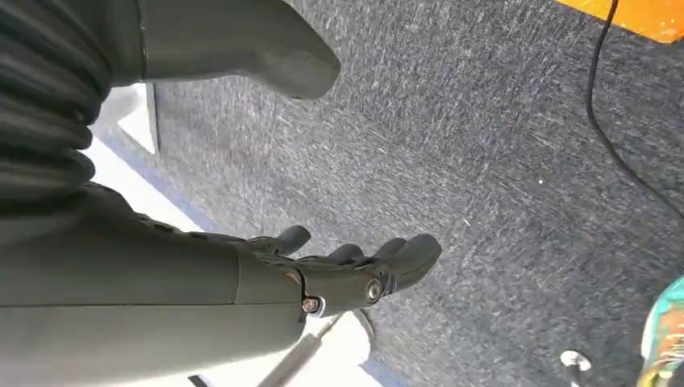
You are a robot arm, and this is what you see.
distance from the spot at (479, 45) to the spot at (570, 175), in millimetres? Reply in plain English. The actual distance between the spot at (479, 45) and the spot at (570, 175) is close to 266 mm.
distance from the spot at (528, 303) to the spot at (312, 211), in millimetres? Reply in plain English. The actual distance between the spot at (528, 303) and the spot at (312, 211) is close to 584 mm.
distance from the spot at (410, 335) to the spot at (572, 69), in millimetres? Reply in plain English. The actual distance between the spot at (410, 335) and the spot at (572, 69) is close to 795 mm.
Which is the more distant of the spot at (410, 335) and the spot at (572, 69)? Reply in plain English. Comparing the spot at (410, 335) with the spot at (572, 69), the object at greater depth is the spot at (410, 335).
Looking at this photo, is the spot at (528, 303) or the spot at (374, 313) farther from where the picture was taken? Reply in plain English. Between the spot at (528, 303) and the spot at (374, 313), the object deeper in the scene is the spot at (374, 313).
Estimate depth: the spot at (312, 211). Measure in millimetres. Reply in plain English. From the viewpoint of this photo, the spot at (312, 211) is 1008 mm away.
